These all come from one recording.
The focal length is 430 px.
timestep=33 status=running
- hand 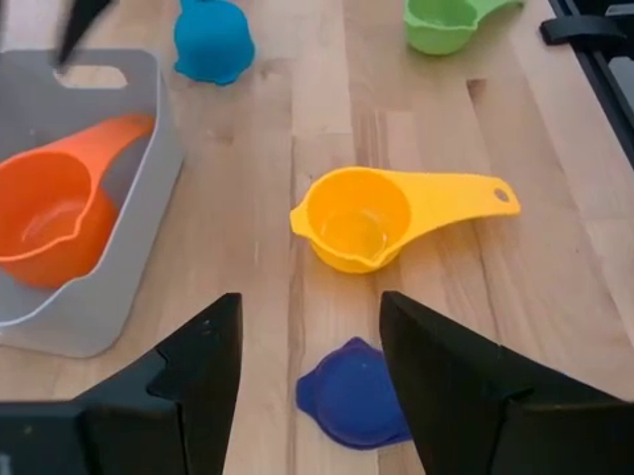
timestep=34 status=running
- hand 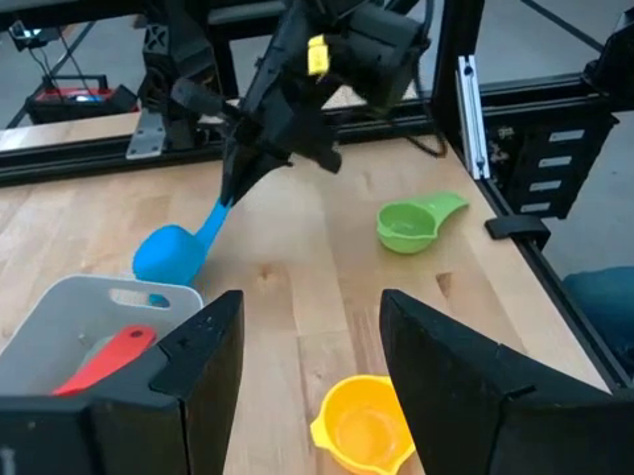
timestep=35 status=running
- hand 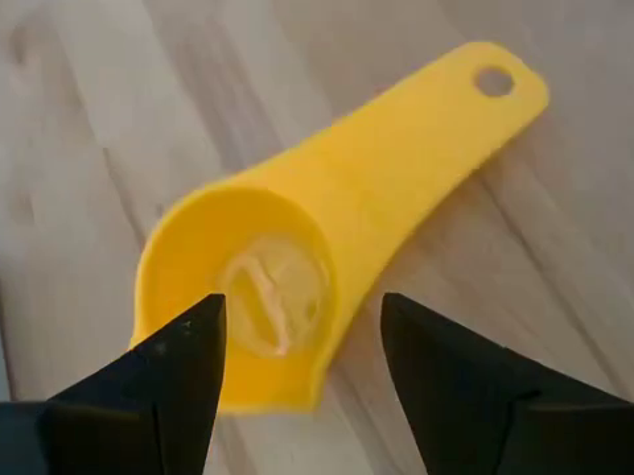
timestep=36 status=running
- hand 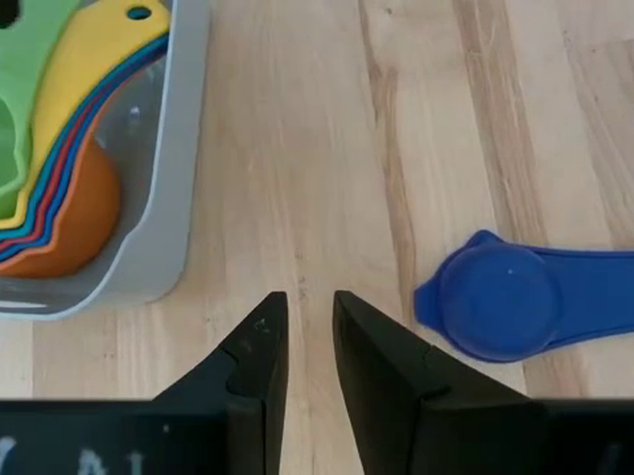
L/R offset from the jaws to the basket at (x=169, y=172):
5cm to the left.
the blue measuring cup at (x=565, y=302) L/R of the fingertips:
Right.
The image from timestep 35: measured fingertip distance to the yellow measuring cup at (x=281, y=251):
3cm.
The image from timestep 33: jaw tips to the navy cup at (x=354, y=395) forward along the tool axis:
8cm.
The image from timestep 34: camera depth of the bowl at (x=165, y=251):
39cm.
